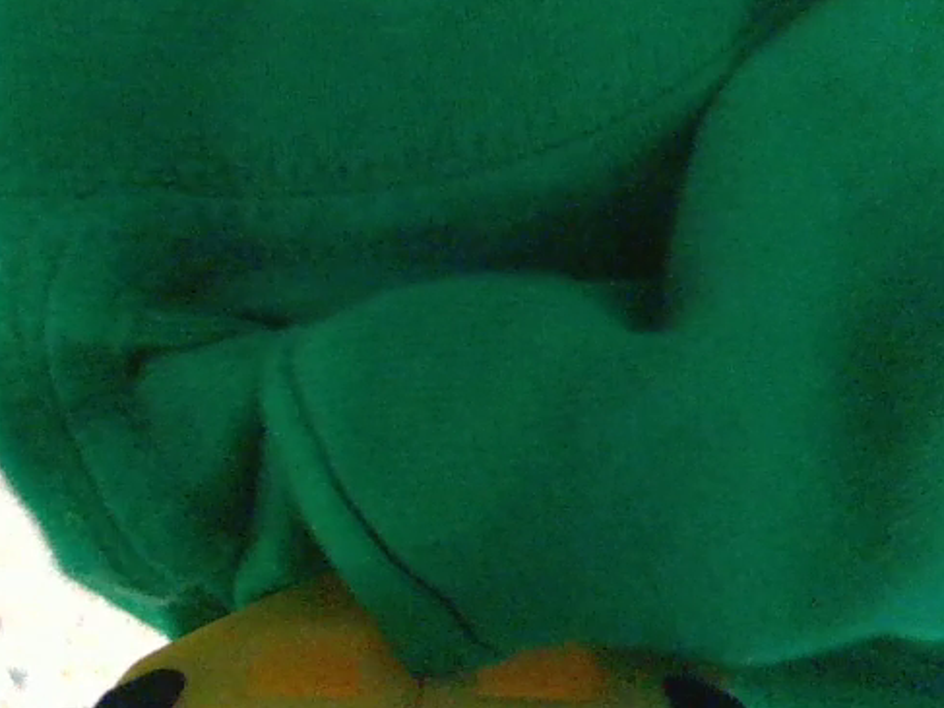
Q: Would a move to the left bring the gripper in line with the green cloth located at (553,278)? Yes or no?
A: No.
